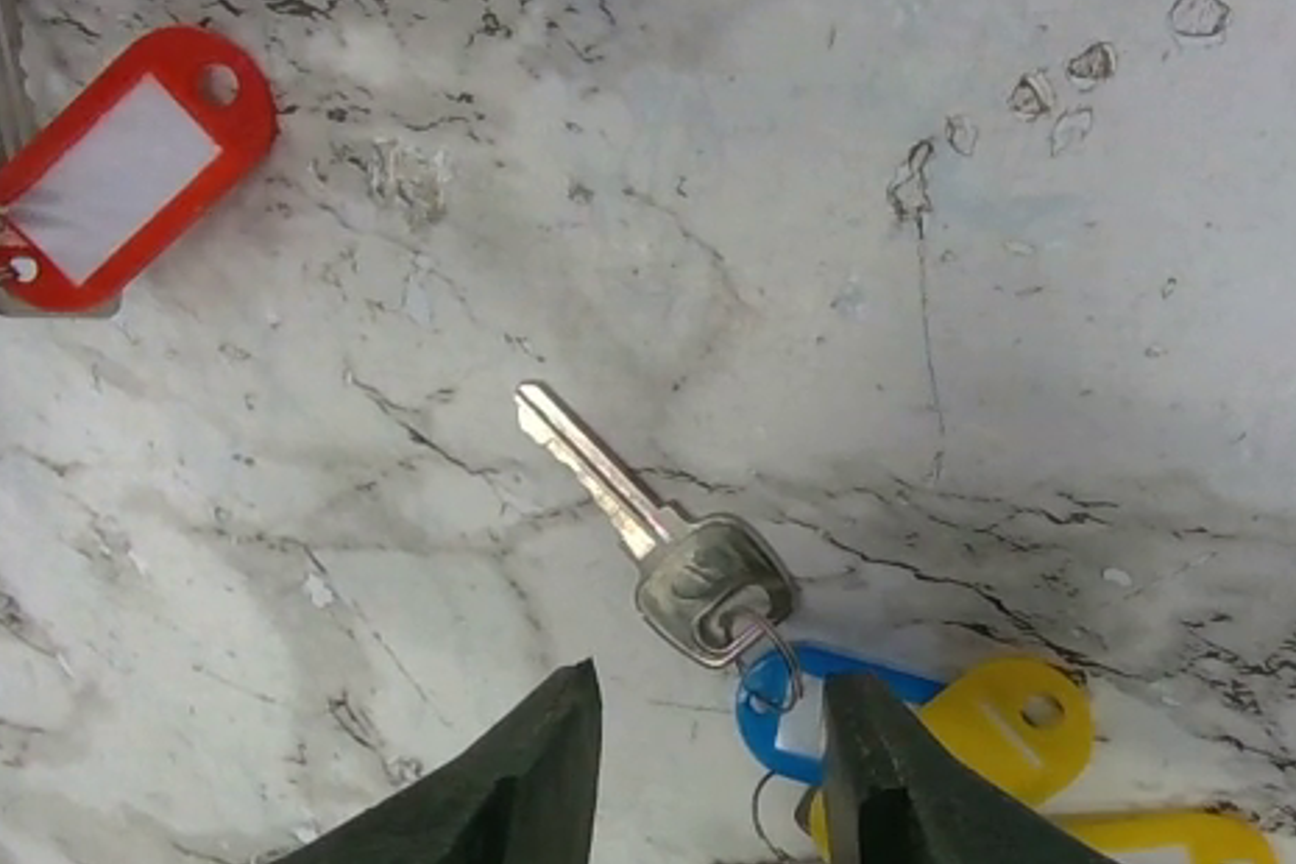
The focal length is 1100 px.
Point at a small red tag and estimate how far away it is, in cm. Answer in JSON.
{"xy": [176, 121], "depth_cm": 15.5}
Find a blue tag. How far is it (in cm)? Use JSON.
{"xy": [765, 684], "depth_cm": 17.2}
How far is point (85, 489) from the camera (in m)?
0.211
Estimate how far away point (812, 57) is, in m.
0.132
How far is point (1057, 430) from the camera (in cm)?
14.3
